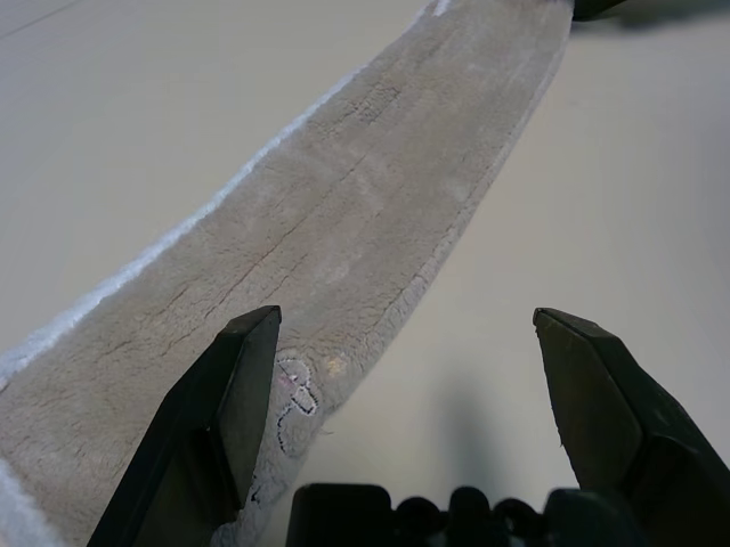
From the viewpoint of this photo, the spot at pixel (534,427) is 6.7 in away.
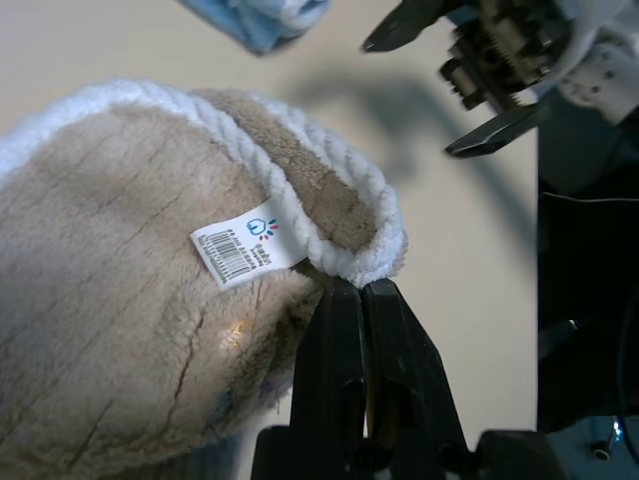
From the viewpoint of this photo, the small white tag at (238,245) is 5.2 in away.
